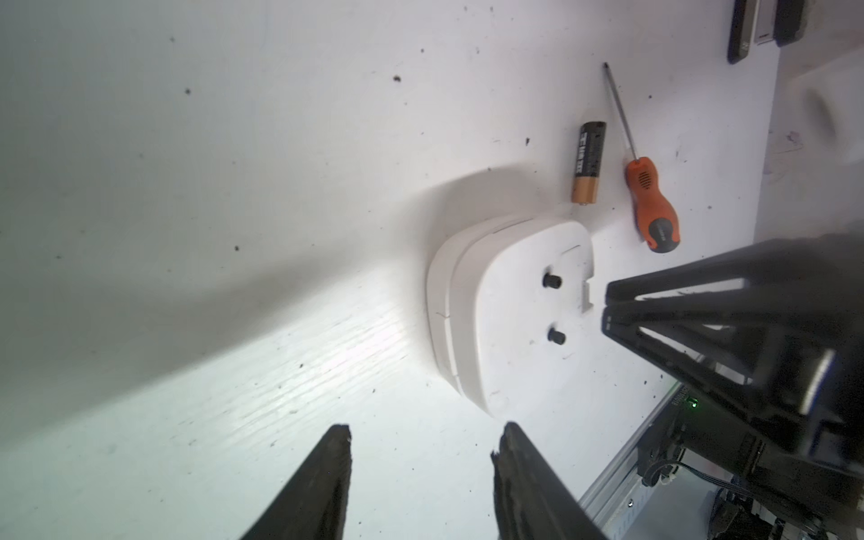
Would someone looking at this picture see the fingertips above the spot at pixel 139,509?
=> Yes
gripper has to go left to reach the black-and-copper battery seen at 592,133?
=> No
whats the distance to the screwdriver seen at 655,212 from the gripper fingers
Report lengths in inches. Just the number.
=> 9.9
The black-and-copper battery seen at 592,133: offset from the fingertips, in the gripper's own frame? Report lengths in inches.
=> 4.1 right, 2.8 up, 5.7 forward
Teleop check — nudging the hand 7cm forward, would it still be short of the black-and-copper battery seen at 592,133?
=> Yes
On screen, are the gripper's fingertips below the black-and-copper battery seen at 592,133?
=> Yes
